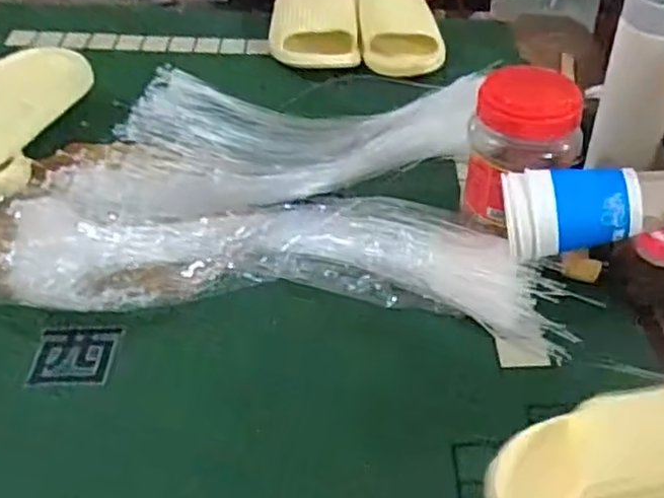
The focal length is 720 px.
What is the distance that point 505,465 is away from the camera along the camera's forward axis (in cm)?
36.6

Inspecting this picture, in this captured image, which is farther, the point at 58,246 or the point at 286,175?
the point at 286,175

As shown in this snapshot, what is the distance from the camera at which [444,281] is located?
0.56 meters

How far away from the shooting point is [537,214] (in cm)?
51.9

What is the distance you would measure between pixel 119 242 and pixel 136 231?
0.066ft

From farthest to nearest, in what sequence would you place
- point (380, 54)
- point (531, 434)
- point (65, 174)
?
point (380, 54)
point (65, 174)
point (531, 434)

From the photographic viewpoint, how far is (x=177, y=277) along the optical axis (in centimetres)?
58.2

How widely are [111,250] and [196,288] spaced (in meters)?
0.07

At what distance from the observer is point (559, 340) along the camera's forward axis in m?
0.54

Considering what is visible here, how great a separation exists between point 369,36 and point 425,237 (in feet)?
1.39

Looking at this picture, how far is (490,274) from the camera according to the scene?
0.55 metres

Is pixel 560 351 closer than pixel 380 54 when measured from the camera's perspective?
Yes

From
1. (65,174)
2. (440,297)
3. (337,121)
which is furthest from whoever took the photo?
(337,121)

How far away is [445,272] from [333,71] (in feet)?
1.39

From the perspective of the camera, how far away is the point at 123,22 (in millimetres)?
1145

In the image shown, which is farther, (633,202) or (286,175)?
(286,175)

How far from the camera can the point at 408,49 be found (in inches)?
35.60

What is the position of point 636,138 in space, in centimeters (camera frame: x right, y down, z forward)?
(27.6, -10.1, 61.8)

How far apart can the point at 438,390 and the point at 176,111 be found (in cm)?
44.9

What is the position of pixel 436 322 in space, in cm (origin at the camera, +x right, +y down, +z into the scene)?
(8.2, 5.7, 55.6)

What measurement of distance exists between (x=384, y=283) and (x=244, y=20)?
0.77 metres

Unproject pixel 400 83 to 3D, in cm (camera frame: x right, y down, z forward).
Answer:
(8.9, -20.9, 90.7)

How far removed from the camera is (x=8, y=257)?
0.57 meters
